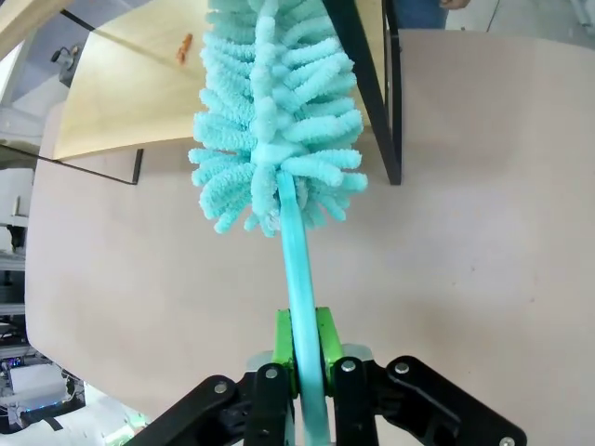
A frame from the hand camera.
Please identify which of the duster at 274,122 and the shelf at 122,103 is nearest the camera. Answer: duster
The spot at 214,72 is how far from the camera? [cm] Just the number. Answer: 13.0
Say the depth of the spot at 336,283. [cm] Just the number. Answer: 37.6
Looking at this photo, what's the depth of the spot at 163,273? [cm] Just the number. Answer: 46.1
